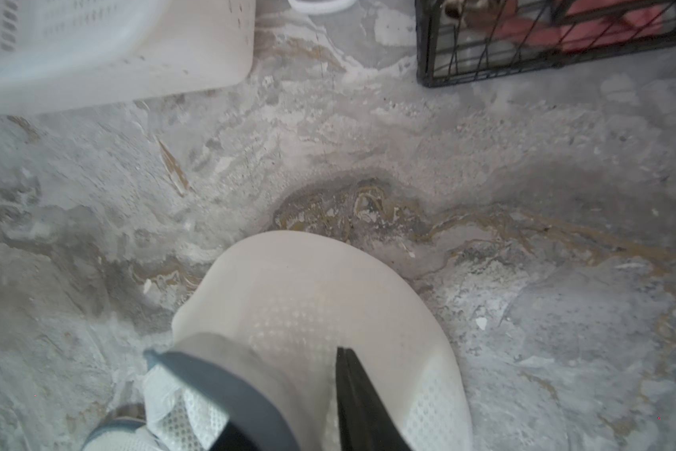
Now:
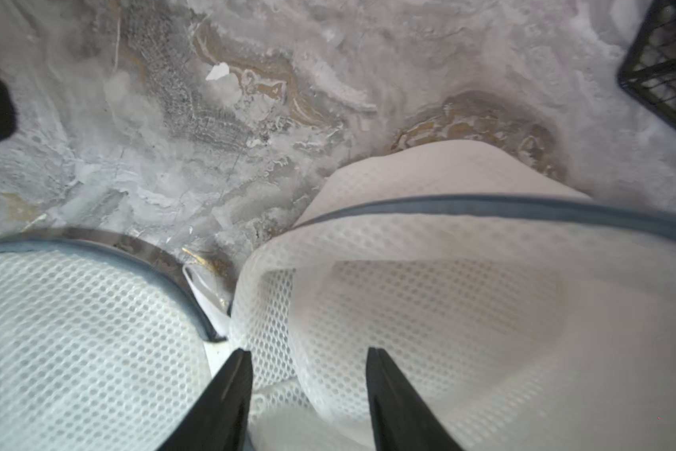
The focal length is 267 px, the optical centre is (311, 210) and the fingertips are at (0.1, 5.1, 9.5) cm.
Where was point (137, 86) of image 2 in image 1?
[120, 316]
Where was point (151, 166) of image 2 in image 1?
[138, 359]
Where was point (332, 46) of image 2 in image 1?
[191, 231]
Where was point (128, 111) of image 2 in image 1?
[121, 332]
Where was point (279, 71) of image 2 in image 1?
[172, 266]
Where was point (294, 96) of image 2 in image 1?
[184, 275]
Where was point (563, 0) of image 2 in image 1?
[327, 72]
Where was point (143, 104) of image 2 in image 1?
[125, 325]
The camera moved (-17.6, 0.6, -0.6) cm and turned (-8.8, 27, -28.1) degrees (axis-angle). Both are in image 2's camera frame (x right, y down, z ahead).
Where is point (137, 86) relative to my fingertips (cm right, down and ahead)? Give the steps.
Same point in image 1: (120, 316)
Lens distortion: small
Without the rotation = (120, 316) rotated by (8.8, -27, 28.1) degrees = (-238, 112)
Shift in x = -238 - 137 = -375 px
Pixels from centre = -238 - 311 = -549 px
Depth = (focal length * move right - pixels from centre * move ahead) / shift = (267 * (-17.6) - (-549) * (-0.6)) / (-375) = (-4699.2 - 329.4) / (-375) = -5028.6 / (-375) = 13.4 cm
Right of the camera: about -8.7 cm
Down from the camera: about -5.8 cm
From the fingertips = (right, down, depth) - fingertips = (-8.7, -5.8, 13.4) - (0.1, 5.1, 9.5) = (-8.8, -10.9, 3.9) cm
If I closed now, would that point be between the fingertips? no
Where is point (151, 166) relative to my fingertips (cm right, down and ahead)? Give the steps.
Same point in image 1: (138, 359)
Lens distortion: small
Without the rotation = (138, 359) rotated by (8.8, -27, 28.1) degrees = (-216, 194)
Shift in x = -216 - 151 = -367 px
Pixels from centre = -216 - 311 = -527 px
Depth = (focal length * move right - pixels from centre * move ahead) / shift = (267 * (-17.6) - (-527) * (-0.6)) / (-367) = (-4699.2 - 316.2) / (-367) = -5015.4 / (-367) = 13.7 cm
Right of the camera: about -8.2 cm
Down from the camera: about -2.1 cm
From the fingertips = (right, down, depth) - fingertips = (-8.2, -2.1, 13.7) - (0.1, 5.1, 9.5) = (-8.3, -7.2, 4.2) cm
If I closed now, would that point be between the fingertips? no
